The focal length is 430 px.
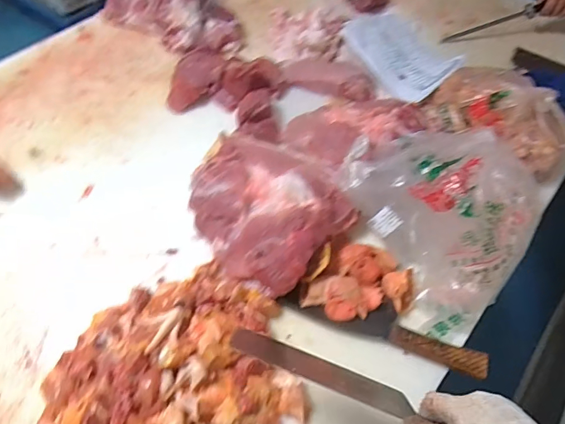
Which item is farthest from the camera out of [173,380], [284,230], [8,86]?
[8,86]

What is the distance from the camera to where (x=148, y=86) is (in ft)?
3.369

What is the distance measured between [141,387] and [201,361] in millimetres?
87

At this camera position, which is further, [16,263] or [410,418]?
[16,263]

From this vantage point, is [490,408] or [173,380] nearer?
[490,408]

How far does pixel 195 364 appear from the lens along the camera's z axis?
0.615 meters

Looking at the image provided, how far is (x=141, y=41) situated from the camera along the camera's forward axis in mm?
1105

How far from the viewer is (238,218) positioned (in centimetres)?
74.8

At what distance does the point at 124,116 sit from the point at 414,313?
2.430ft

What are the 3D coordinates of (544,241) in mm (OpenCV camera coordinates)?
(984, 112, 1633)

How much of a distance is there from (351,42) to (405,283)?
68.8cm

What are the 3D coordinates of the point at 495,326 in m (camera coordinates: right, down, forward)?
(0.730, 0.394, 1.488)

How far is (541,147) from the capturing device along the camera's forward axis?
902 millimetres

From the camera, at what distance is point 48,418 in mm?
601

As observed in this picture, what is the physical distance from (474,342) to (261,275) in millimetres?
1131

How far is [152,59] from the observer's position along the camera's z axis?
3.545ft

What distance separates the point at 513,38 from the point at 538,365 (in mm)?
1046

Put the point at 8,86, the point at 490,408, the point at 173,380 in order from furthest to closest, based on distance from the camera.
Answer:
the point at 8,86
the point at 173,380
the point at 490,408

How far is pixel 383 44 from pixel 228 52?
1.348ft

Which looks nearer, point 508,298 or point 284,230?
point 284,230

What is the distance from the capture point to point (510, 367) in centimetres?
146.1

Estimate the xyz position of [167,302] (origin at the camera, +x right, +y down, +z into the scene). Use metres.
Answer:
(-0.188, 0.148, 0.693)

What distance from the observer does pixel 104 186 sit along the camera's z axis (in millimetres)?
861
